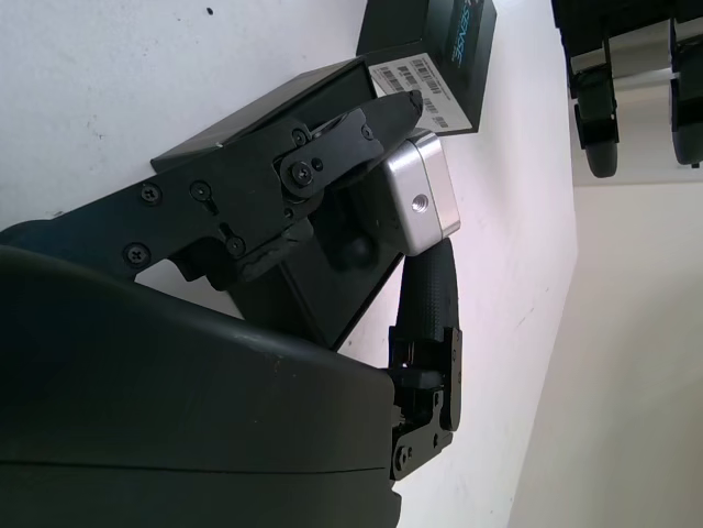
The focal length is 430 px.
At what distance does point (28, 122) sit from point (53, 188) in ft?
0.062

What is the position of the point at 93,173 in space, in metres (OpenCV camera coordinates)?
(-0.085, -0.029, 0.136)

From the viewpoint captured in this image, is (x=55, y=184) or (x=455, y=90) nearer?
(x=55, y=184)

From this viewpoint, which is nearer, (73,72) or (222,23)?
(73,72)

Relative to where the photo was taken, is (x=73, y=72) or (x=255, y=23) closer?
(x=73, y=72)

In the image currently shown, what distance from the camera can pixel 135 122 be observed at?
14.5cm

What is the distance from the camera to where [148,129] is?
0.149 m

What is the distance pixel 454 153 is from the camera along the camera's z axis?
335 mm

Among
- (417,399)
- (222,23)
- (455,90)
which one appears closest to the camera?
(417,399)

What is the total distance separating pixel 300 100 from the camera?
0.150 m

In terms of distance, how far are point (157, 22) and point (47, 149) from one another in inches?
2.37

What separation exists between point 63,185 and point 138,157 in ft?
0.084

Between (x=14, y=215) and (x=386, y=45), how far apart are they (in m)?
0.183

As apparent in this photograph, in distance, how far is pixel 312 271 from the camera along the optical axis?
6.12 inches

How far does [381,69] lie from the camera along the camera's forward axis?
238mm

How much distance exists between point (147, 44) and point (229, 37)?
36 mm

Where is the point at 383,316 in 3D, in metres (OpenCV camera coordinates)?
(0.014, 0.030, 0.260)

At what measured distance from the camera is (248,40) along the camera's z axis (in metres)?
0.180

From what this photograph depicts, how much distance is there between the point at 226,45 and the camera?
172mm

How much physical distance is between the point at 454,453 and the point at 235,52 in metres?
0.316

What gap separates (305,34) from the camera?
207 millimetres

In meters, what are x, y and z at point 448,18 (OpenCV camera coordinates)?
(0.049, -0.136, 0.236)

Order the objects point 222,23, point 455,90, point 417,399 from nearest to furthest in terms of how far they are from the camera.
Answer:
1. point 417,399
2. point 222,23
3. point 455,90
